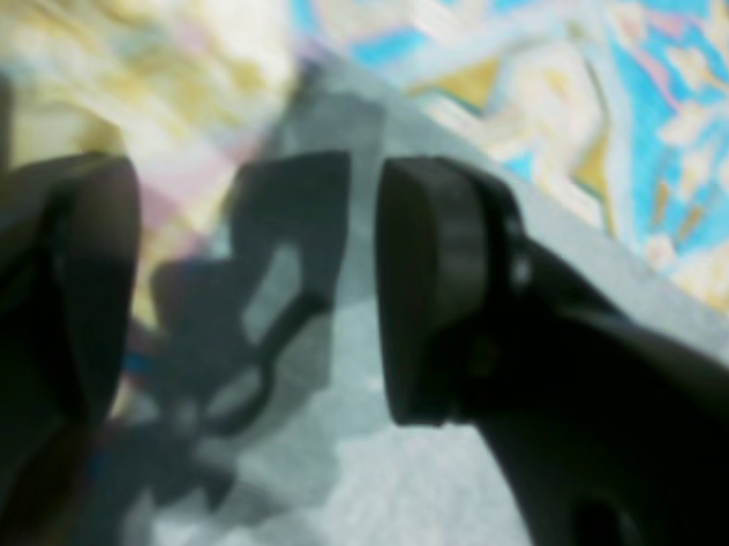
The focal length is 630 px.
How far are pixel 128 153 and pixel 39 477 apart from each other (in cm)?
6.9

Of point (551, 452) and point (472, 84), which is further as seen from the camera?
point (472, 84)

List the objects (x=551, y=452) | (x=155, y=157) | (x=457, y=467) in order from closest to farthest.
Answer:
1. (x=551, y=452)
2. (x=155, y=157)
3. (x=457, y=467)

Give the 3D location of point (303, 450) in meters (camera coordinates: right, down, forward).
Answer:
(-0.015, 0.042, 0.150)

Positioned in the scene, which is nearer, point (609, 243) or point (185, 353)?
point (185, 353)

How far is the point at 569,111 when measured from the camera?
0.560 ft

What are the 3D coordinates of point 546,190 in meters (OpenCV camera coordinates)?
(0.047, -0.022, 0.171)

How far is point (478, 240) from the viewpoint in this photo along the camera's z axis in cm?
8.5

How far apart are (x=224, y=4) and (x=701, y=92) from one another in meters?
0.143

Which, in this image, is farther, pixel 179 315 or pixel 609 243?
pixel 609 243

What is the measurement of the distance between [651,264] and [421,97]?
9.0 centimetres

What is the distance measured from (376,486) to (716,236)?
0.130 meters

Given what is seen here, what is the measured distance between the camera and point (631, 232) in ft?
0.616

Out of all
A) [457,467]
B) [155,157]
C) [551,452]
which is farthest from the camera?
[457,467]

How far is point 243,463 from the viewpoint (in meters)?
0.143

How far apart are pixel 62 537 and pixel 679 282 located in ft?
0.590

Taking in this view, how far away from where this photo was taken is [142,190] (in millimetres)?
123

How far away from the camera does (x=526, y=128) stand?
165 millimetres

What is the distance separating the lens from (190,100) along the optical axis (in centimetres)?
12.4

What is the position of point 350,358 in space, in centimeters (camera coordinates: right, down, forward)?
(-0.4, 2.0, 15.1)

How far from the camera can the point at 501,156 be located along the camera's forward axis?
0.163 metres

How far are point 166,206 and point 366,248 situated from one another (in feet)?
0.156

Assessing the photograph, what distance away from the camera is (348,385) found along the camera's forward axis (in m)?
0.152
